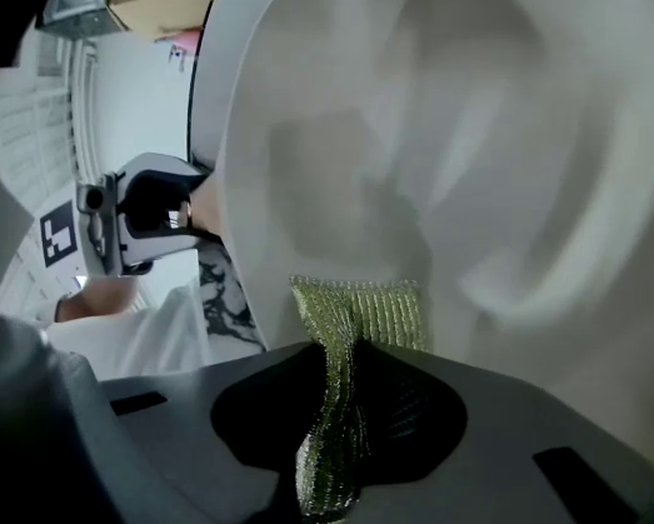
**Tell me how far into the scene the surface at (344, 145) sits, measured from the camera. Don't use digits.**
thirteen centimetres

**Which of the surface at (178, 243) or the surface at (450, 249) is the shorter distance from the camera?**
the surface at (450, 249)

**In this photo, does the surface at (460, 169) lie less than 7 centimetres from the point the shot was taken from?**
no

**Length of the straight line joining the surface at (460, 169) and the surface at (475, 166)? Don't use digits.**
one centimetre

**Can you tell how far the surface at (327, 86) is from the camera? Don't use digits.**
eleven centimetres

